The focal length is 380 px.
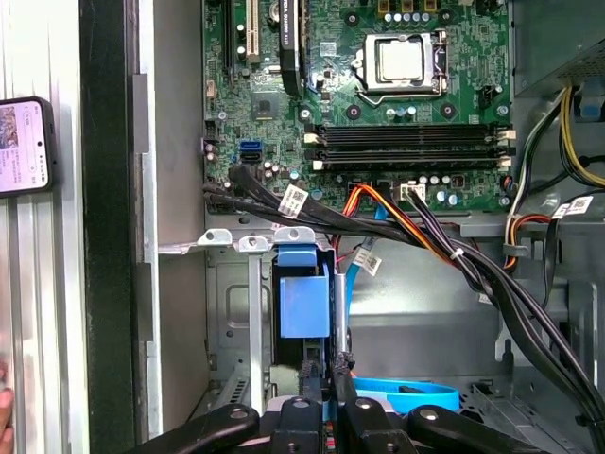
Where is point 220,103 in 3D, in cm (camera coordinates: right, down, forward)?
(-6.5, -10.4, 30.2)

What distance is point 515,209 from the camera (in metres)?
0.29

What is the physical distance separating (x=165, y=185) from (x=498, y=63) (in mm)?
272

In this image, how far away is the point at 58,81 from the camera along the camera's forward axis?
0.32 meters

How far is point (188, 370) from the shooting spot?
10.02 inches

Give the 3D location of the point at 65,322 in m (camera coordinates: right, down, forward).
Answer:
(-0.207, 0.079, 0.326)

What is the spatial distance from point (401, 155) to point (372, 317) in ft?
0.45

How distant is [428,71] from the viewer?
0.29 metres

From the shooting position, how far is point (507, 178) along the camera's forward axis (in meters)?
0.29

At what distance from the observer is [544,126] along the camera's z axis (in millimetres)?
288

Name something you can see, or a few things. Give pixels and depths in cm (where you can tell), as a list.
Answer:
- coiled blue cable [406,392]
- disk [304,303]: 16.2 cm
- silver metal cage [256,312]: 16.5 cm
- open computer case [179,284]: 24.8 cm
- phone [24,147]: 31.2 cm
- green motherboard [359,95]: 29.8 cm

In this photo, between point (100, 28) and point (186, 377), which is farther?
point (186, 377)

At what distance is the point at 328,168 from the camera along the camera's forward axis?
0.29 metres

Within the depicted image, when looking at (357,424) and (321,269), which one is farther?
(321,269)

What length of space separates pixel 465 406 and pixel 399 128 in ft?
0.73

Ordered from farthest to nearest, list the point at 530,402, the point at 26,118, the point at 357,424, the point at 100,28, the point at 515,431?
the point at 26,118
the point at 530,402
the point at 515,431
the point at 100,28
the point at 357,424

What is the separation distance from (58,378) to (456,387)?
0.35m

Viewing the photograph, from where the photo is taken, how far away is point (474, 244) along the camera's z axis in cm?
31.1
